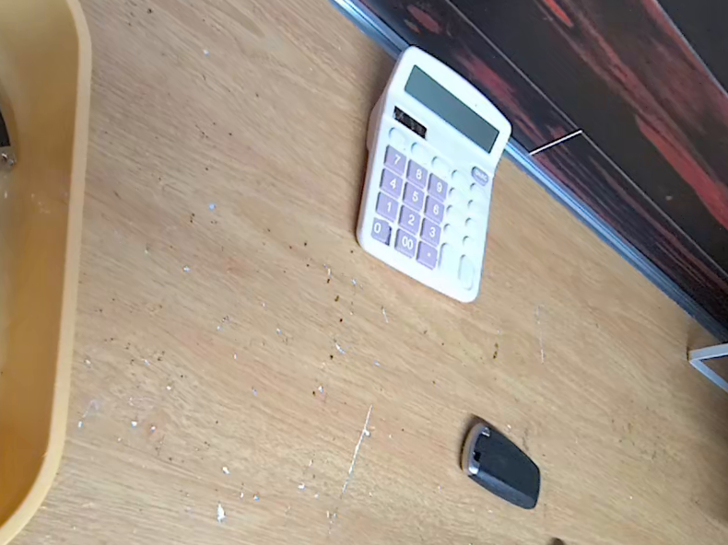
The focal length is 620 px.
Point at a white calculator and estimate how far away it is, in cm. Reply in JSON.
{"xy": [440, 133], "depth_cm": 47.3}
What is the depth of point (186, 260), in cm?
35.2
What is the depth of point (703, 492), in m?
0.687
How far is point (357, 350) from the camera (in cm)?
41.5
